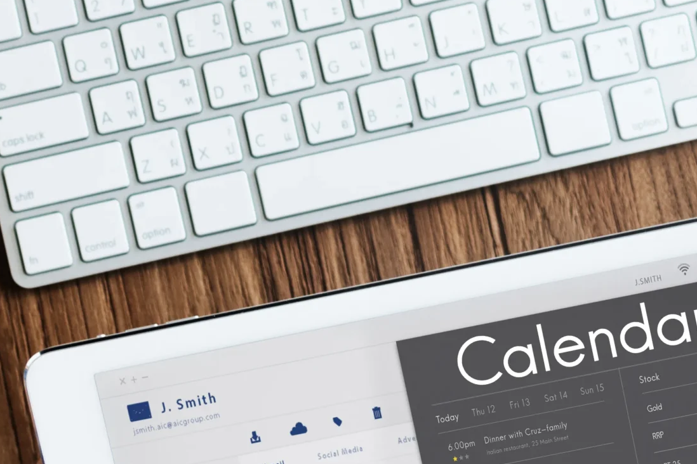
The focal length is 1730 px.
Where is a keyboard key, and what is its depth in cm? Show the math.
Location: (397, 163)
Edge pixels: (261, 192), (534, 133)
Apparent size = √((534 − 261)² + (192 − 133)²) = 279 px
Real size ≈ 9.3 cm
Depth = focal length × real size ÷ apparent size = 1730 × 9.3 ÷ 279 = 57.7 cm
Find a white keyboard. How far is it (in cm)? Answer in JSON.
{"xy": [391, 2], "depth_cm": 57.8}
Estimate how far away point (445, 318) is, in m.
0.52
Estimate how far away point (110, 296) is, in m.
0.60
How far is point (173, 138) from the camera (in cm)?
57.6
